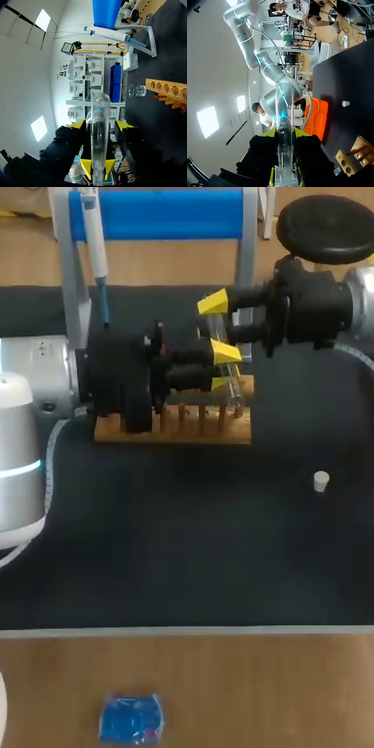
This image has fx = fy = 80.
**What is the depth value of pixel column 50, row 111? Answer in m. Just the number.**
2.51

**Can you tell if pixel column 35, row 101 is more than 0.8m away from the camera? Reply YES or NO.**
YES

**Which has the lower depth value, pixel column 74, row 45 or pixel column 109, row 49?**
pixel column 74, row 45

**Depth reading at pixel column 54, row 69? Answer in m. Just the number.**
2.37

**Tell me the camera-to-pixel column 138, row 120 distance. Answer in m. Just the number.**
0.42

